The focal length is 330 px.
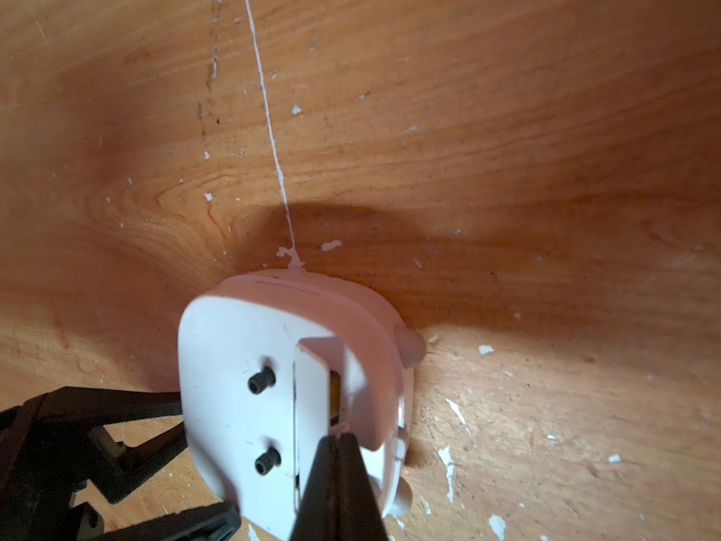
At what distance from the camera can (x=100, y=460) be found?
0.490ft

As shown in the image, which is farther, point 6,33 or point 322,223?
point 6,33

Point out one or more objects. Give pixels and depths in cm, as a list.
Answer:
- possible yellow glint (336,387): 9.6 cm

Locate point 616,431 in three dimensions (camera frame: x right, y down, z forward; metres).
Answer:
(0.080, 0.047, 0.111)

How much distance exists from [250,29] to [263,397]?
13.8cm

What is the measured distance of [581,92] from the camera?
0.10m

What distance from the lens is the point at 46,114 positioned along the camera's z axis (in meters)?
0.21

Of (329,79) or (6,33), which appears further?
(6,33)

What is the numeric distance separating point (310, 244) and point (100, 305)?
0.19 metres

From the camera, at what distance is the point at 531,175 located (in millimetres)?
106

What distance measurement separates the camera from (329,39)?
0.404 ft

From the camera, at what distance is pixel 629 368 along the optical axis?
0.347ft

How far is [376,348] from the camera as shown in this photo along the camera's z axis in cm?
10.0

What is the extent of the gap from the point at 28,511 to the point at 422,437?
0.16 m

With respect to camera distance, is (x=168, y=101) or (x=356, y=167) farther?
(x=168, y=101)

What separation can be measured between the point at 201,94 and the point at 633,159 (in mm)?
169

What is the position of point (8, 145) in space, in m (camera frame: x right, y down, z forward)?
(-0.277, -0.091, 0.239)

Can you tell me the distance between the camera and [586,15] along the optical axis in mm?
94
